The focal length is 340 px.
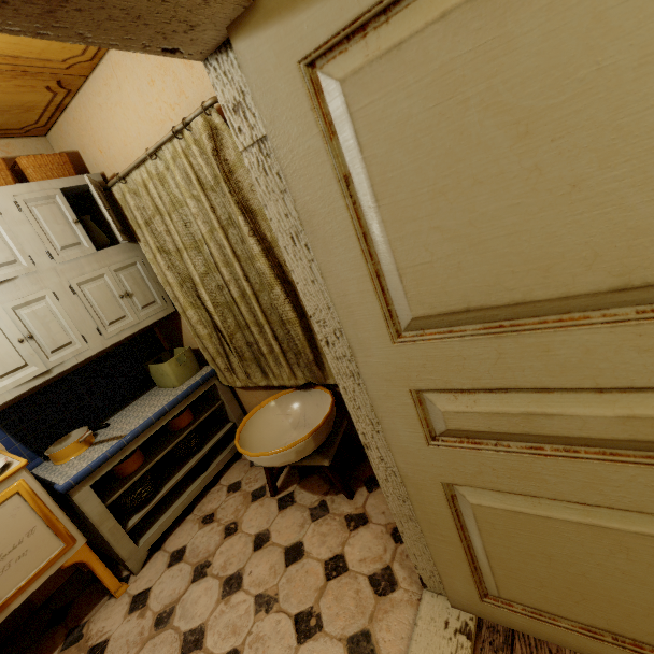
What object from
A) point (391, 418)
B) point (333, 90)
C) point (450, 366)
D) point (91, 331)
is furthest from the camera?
point (91, 331)

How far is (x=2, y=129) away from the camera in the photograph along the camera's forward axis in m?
2.32

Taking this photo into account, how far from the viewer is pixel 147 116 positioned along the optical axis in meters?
2.08

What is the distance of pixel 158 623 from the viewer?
1.87 m

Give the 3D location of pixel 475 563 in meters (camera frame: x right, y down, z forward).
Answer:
(0.54, 0.86, 1.26)

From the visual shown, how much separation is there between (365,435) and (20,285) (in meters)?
2.22

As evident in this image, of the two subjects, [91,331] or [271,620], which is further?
[91,331]

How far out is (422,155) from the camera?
702 millimetres

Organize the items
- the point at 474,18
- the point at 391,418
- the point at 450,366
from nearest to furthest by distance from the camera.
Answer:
the point at 474,18 < the point at 450,366 < the point at 391,418

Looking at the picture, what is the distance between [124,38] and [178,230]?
166cm

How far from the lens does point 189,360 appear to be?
2.85 metres

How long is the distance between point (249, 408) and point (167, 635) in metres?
1.57

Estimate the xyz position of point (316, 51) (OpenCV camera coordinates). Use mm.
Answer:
(-22, -566, 708)

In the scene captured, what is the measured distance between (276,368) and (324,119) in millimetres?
1900

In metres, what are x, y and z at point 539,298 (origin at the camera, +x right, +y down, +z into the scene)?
(0.44, -0.06, 0.72)

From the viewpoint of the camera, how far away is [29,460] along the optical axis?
2329mm

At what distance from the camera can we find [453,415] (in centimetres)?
97

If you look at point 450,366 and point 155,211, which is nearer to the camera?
point 450,366

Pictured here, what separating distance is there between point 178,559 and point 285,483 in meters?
0.82

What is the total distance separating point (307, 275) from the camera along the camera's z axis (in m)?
1.02

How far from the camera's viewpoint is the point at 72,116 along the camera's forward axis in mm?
2390

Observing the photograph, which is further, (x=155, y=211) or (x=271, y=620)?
(x=155, y=211)

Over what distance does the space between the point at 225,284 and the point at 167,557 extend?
6.11 ft
